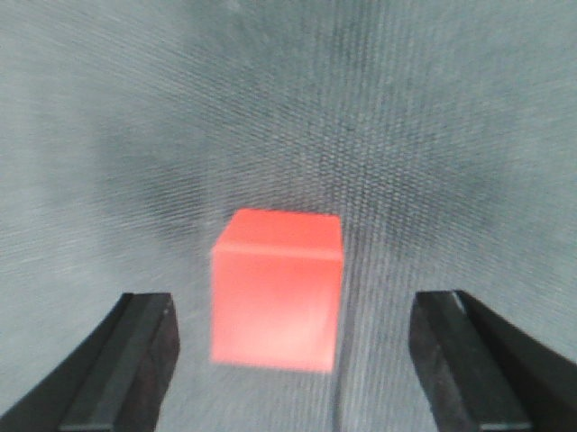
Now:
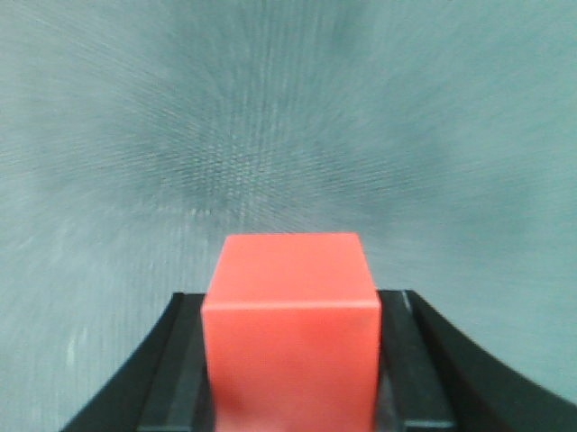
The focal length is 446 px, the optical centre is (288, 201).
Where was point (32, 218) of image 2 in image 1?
[38, 232]
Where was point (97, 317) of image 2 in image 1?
hidden
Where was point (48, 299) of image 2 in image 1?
[57, 311]
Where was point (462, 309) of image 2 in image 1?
hidden
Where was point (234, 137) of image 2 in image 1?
[236, 146]
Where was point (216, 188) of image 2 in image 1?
[220, 198]
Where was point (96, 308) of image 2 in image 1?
hidden
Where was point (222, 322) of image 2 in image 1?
moved
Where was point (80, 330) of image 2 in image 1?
hidden
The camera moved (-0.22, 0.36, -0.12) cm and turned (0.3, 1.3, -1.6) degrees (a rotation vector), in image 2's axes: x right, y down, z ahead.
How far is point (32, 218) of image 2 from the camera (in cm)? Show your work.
In image 1: (38, 232)
Lens distortion: small
With the camera's turn undone = (38, 232) rotated by (-0.3, -1.3, 1.6) degrees = (24, 228)
Shift in y = 228 − 218 = 10 px
Pixels from centre = 228 − 201 = 27 px
Depth = (focal length × move down − pixels from centre × move ahead) / shift = (446 × 0.36 − 27 × (-0.12)) / 10 = (160.56 − (-3.24)) / 10 = 163.8 / 10 = 16.4 cm
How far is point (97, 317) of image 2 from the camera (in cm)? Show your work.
In image 1: hidden, so can't triangulate
Depth by eye ≈ 17.1 cm
